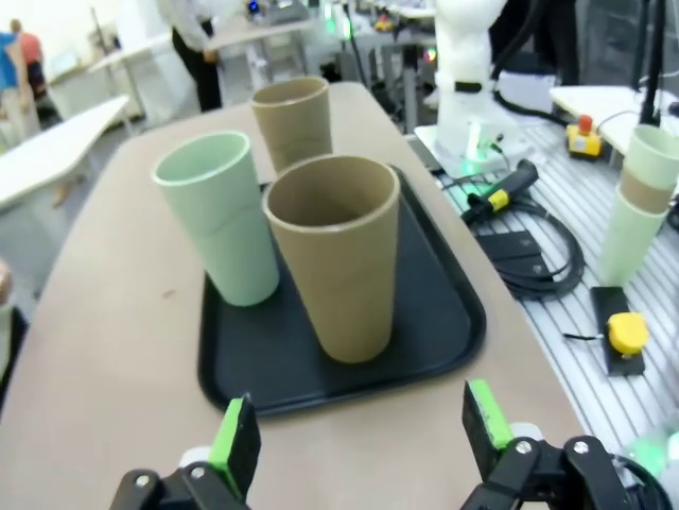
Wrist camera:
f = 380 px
Estimate the true distance between the spot at (230, 368) and the spot at (117, 112). I need it in millimeters.
1198
distance camera the spot at (442, 460)
I need it in millimeters.
254
The spot at (117, 112) closer than the spot at (330, 377)? Reply YES or NO.
NO
camera-to-spot at (230, 368) minus camera-to-spot at (408, 470)? I need it in millimeters.
82
Estimate the real-world distance between the spot at (45, 436) and the spot at (408, 470). I need it in millimeters.
366
How far into the scene is the spot at (353, 208), counting from the camera? I need it in millimeters.
288
